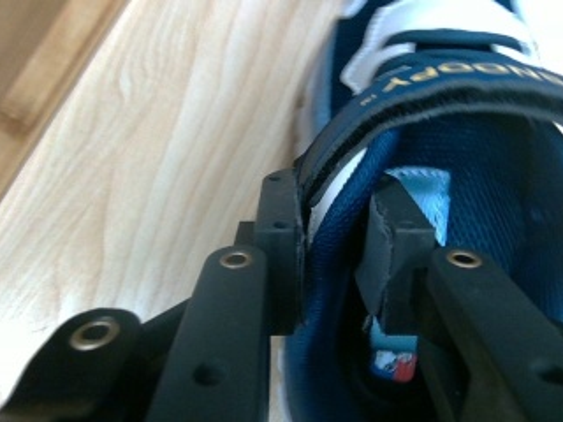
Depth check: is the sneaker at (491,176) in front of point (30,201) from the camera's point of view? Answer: Yes
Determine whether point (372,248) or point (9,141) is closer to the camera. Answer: Point (372,248)
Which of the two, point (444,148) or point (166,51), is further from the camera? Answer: Point (166,51)
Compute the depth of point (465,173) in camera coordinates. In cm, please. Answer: 10.4 centimeters
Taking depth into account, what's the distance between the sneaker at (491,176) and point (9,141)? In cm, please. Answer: 21.8 centimeters
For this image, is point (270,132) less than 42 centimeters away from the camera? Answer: Yes
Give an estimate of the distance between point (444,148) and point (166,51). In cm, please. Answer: 15.8 centimeters
